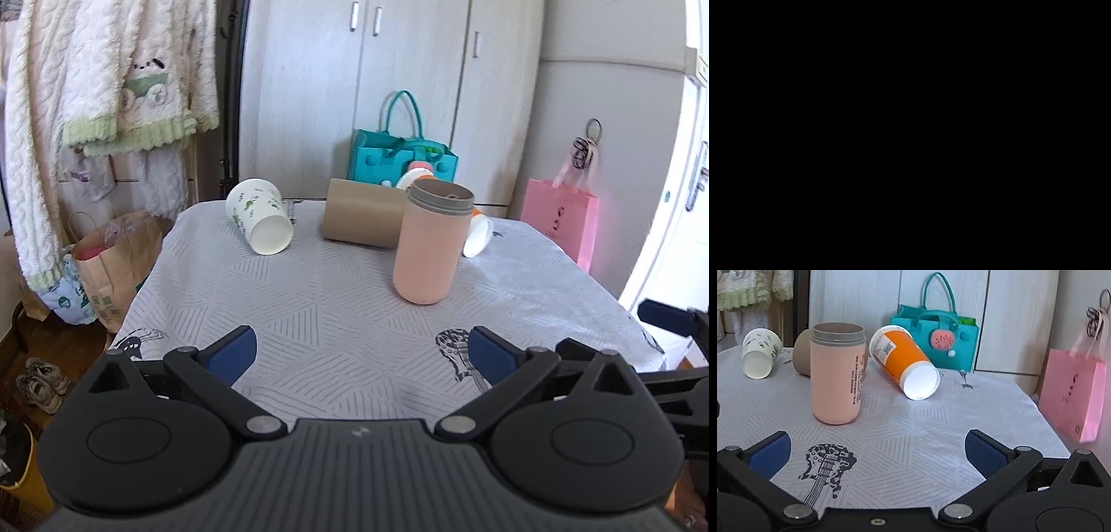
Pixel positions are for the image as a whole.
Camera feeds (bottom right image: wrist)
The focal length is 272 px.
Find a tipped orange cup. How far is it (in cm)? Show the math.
Position in the image: (903, 360)
Opposite edges: (888, 376), (920, 349)
Span in the image = sqrt((920 - 888)^2 + (376 - 349)^2) = 42 px
Real span ≈ 6.7 cm
Depth = focal length * real span / span in the image = 272 * 6.7 / 42 = 43.4 cm
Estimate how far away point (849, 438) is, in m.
0.300
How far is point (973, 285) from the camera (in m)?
1.002
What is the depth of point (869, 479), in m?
0.242
